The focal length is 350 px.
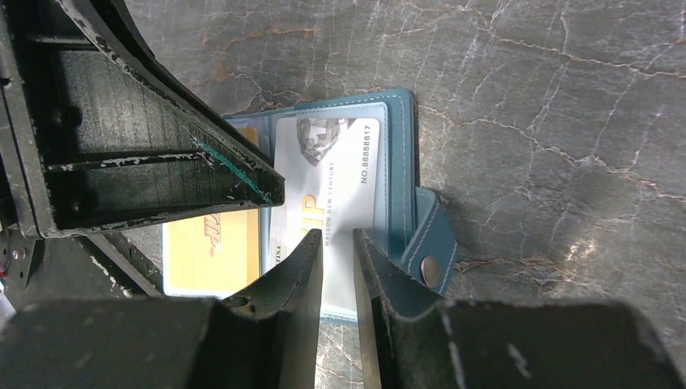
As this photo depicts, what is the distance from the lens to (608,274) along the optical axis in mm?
116

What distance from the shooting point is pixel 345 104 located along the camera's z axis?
15.4 cm

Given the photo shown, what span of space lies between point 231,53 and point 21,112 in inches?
4.52

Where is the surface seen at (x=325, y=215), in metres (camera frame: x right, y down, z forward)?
(-0.007, 0.009, 0.159)

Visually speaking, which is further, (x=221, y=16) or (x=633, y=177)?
(x=221, y=16)

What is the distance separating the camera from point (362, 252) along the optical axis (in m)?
0.113

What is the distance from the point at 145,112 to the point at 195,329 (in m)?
0.116

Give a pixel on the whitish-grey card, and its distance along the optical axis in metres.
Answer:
(332, 178), 0.157 metres

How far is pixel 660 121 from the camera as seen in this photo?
4.28 inches

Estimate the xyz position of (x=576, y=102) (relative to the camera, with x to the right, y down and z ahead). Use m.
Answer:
(0.081, -0.032, 0.119)

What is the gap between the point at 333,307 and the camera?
0.162m

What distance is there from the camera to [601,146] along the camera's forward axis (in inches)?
4.57

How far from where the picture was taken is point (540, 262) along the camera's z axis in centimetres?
12.5

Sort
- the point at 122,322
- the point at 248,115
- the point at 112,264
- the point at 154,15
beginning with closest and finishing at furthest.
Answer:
1. the point at 122,322
2. the point at 248,115
3. the point at 154,15
4. the point at 112,264

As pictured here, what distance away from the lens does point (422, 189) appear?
0.143 meters

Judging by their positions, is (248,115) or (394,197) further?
(248,115)

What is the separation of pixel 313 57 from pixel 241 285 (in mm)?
120
